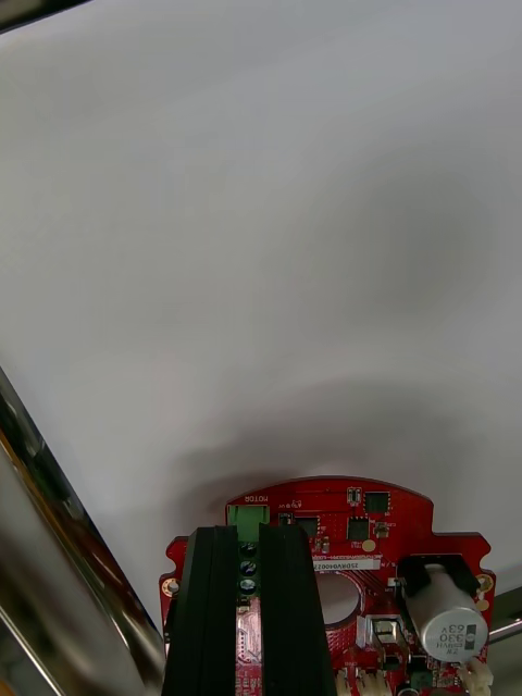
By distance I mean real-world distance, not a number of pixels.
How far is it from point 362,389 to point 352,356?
11 mm

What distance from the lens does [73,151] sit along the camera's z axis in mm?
100

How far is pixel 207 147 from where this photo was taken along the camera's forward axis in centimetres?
10.3

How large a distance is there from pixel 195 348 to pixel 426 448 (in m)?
0.08

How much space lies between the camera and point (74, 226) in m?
0.10

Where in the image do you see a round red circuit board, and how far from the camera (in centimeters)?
(360,534), 11.8 centimeters

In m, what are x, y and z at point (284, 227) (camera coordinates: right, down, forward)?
(0.009, -0.028, 0.110)

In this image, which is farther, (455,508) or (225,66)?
(455,508)

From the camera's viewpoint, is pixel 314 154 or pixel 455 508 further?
pixel 455 508

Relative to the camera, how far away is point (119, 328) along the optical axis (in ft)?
0.37

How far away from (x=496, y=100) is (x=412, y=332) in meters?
0.06

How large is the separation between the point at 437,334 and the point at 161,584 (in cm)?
10.9

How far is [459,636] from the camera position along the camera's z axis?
0.10 m

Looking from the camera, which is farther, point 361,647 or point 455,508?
point 455,508

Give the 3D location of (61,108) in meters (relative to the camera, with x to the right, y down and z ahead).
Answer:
(-0.044, -0.053, 0.098)

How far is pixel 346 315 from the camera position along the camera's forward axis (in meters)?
0.12

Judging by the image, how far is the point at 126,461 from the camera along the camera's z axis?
0.12 m

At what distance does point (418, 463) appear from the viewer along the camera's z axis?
0.440ft
